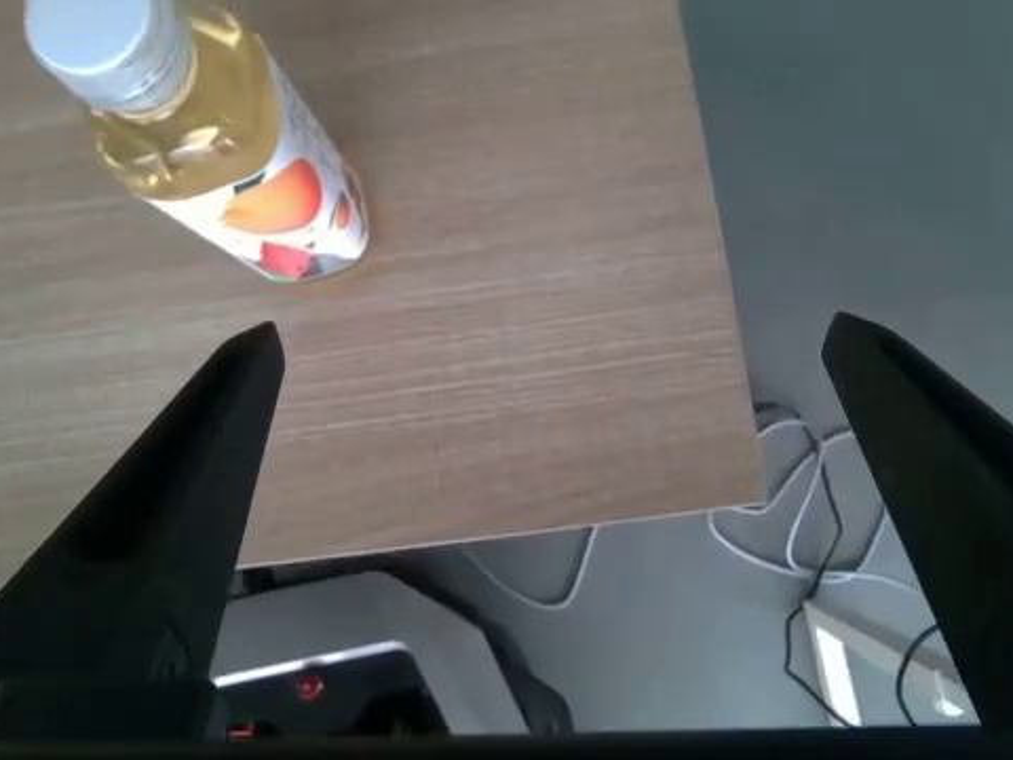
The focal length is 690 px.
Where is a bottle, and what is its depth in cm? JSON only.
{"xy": [212, 140], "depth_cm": 23.3}
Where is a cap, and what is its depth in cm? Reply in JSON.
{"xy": [112, 45], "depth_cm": 19.4}
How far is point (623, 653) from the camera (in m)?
1.036
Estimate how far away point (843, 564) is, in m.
1.018
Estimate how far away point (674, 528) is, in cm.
105.2
